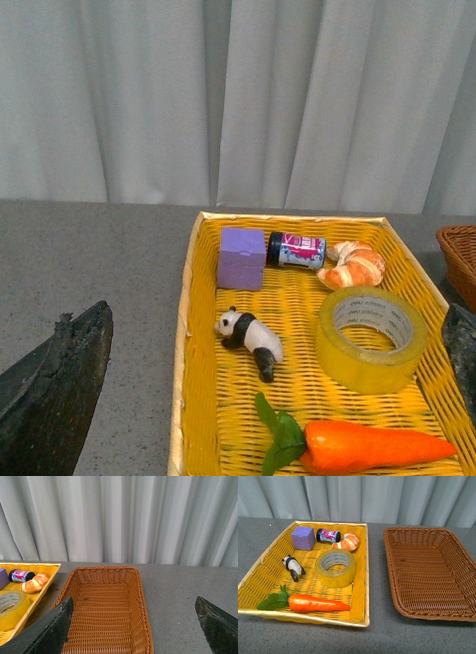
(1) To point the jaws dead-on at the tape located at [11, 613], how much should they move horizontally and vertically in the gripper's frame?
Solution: Left: 28.3 centimetres; down: 22.1 centimetres.
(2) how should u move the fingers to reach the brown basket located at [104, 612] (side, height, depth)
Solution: Left: 5.2 centimetres; down: 26.3 centimetres; forward: 23.0 centimetres.
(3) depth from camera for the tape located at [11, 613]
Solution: 37.2 centimetres.
